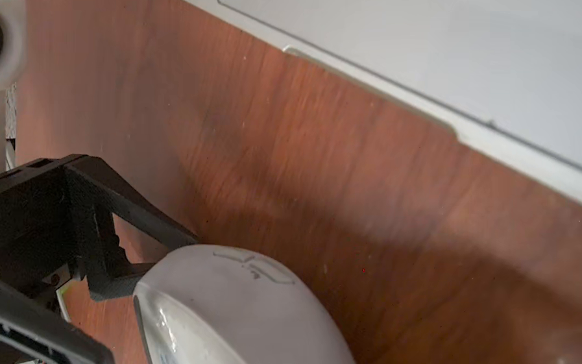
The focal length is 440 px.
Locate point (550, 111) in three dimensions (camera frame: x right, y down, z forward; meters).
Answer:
(0.041, -0.011, 0.084)

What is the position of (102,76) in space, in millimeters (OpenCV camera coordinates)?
(-114, -59, 248)

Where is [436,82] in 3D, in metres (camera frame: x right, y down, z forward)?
(0.028, -0.018, 0.097)

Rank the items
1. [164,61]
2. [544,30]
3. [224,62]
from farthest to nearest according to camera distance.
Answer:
[164,61], [224,62], [544,30]

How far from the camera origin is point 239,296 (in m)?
0.104

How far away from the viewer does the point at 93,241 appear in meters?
0.187

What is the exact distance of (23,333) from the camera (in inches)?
4.45

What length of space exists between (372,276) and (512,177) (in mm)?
40

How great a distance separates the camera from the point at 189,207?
182 millimetres

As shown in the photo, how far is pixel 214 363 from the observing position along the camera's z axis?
0.306 feet

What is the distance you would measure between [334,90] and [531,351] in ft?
0.227

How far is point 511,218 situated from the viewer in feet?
0.309

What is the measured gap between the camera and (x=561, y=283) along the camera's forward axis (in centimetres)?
8.9

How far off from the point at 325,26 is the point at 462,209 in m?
0.053

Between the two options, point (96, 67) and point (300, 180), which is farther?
point (96, 67)

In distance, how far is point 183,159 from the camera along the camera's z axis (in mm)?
183

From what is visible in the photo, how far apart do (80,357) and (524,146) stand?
0.115 meters

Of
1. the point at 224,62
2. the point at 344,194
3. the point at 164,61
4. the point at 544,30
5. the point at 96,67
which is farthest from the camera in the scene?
the point at 96,67

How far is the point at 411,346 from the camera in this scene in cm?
11.2

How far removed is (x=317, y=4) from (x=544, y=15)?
0.053 m

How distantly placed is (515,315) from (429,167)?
0.104ft

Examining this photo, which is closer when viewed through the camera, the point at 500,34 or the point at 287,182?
the point at 500,34

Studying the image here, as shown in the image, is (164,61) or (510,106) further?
(164,61)
